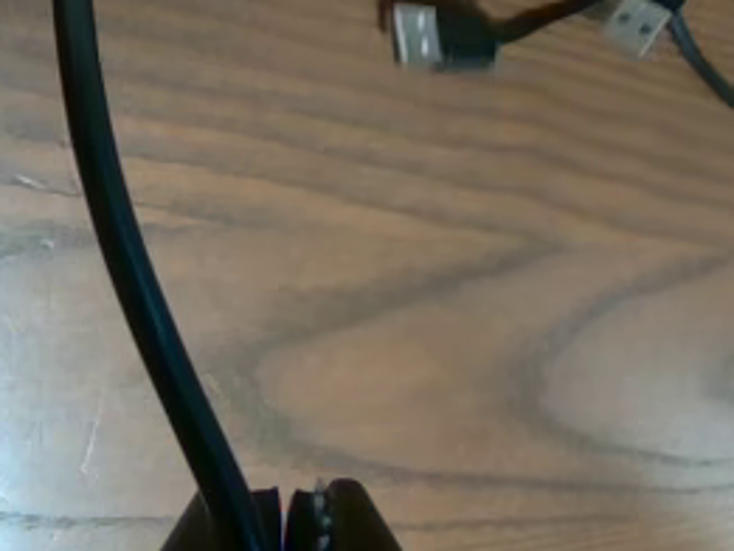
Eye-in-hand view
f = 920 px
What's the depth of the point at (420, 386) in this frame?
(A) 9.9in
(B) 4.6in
(A)
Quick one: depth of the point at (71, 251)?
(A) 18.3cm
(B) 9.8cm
(A)
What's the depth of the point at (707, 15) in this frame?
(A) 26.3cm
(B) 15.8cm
(A)
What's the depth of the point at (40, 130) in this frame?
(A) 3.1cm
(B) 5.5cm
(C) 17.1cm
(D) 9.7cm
(C)
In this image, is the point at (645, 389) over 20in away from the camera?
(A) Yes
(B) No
(B)
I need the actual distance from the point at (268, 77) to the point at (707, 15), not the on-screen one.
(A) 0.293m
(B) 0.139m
(B)
